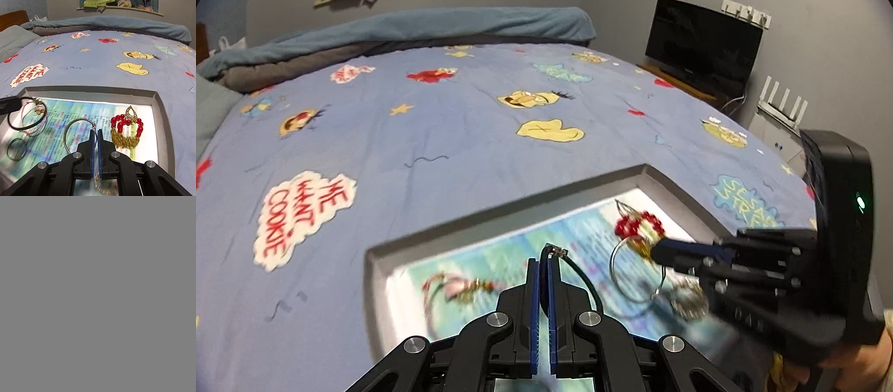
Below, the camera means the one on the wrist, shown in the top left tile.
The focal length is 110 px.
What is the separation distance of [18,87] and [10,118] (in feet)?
0.480

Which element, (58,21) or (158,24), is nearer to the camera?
(158,24)

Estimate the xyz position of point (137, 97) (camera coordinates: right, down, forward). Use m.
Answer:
(0.071, -0.002, 0.193)

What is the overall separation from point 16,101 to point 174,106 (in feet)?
0.894

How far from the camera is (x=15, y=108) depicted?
11.1cm

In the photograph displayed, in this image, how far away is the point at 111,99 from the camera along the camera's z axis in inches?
8.15

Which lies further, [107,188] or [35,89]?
[35,89]

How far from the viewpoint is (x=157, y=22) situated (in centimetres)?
77.1

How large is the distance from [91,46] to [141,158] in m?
0.525

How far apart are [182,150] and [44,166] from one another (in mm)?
185

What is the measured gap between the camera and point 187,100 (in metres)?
0.204

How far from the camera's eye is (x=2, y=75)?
0.387 metres

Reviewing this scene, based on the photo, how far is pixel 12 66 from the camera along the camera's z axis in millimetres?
446

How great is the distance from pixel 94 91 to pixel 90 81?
80mm

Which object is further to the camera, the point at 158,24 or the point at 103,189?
the point at 158,24

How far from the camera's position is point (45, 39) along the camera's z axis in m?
0.763

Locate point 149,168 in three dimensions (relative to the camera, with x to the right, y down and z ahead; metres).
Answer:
(0.035, 0.046, 0.058)

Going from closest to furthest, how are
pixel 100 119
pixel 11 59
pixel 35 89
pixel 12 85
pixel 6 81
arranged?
pixel 100 119
pixel 35 89
pixel 12 85
pixel 6 81
pixel 11 59

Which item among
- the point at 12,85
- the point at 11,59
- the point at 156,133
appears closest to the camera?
the point at 156,133

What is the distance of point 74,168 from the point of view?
64 millimetres

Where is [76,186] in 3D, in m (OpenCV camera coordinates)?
(-0.026, 0.109, 0.105)

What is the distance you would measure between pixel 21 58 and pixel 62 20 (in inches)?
27.92

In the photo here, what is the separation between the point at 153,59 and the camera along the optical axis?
1.241ft
